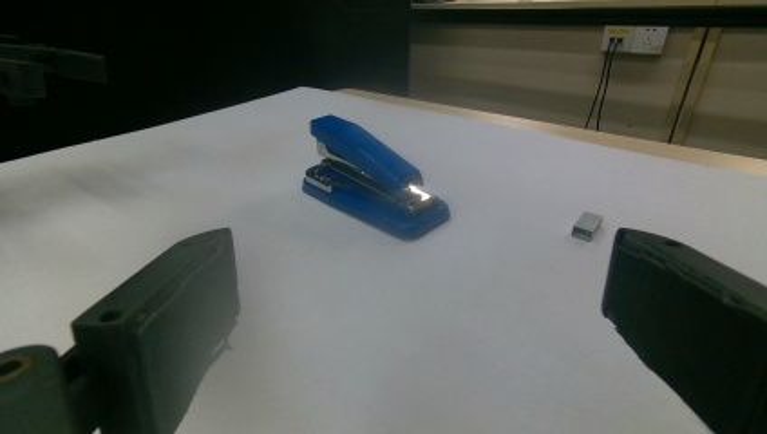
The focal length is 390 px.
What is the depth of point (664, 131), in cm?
128.8
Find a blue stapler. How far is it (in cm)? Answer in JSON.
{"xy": [362, 179], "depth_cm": 30.5}
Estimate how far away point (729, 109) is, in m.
1.170
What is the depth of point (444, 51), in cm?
161.1
